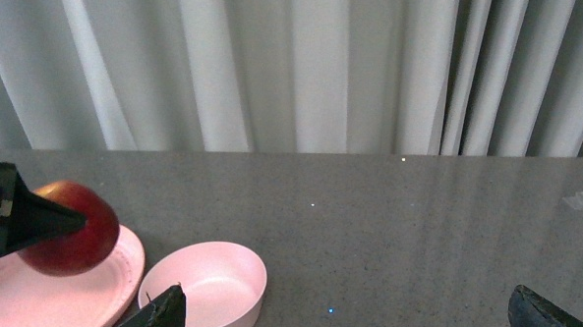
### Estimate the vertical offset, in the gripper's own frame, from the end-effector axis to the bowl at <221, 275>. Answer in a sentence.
The up/down move of the end effector in its own frame that lines it up with the bowl at <221, 275> is 0.216 m down.

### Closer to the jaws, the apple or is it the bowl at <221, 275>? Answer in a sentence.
From the fingertips, the nearer of the apple and the bowl at <221, 275> is the apple.

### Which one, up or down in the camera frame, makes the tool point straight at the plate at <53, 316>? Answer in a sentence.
For the fingers to point right at the plate at <53, 316>, the wrist-cam view says move down.

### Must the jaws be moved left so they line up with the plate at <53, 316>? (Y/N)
Y.

